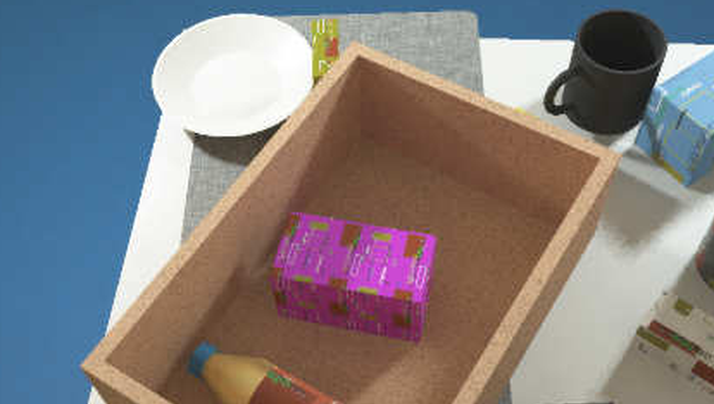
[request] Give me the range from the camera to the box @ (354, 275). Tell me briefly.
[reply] Looks like 740 mm.
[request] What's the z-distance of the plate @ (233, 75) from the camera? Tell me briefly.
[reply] Looks like 972 mm.
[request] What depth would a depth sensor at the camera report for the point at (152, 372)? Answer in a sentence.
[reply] I'd estimate 730 mm.
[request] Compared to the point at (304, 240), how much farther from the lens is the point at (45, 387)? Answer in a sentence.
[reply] It's 966 mm deeper.
